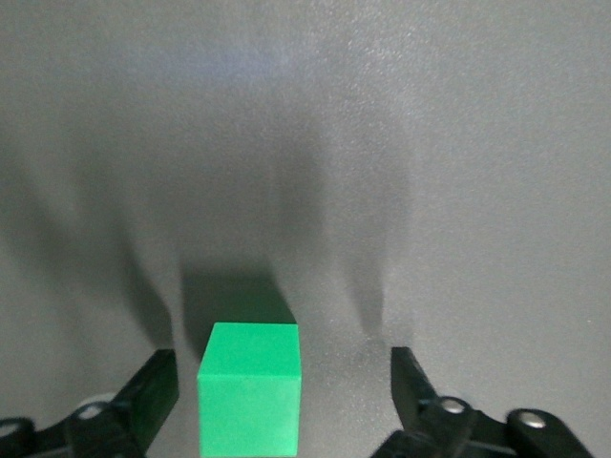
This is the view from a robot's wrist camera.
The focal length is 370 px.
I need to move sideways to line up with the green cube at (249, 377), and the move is 0.9 cm left.
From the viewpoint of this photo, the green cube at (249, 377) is 12.1 cm away.
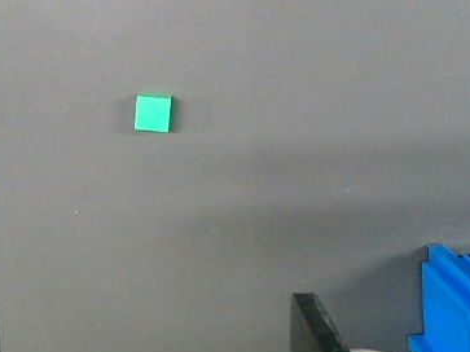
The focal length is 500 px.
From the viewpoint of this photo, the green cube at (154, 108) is 53.1 cm away.
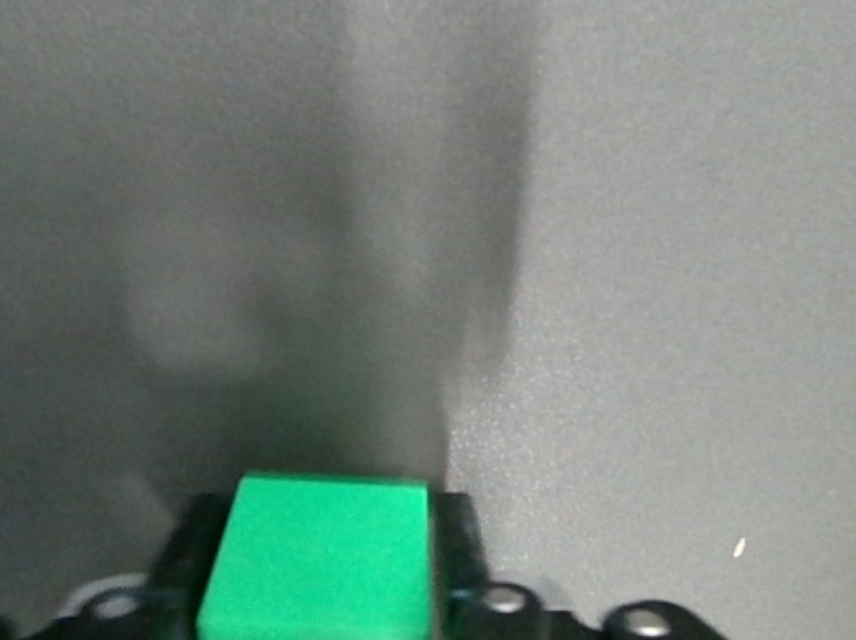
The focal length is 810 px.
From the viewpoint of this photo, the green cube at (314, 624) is 11.6 cm away.
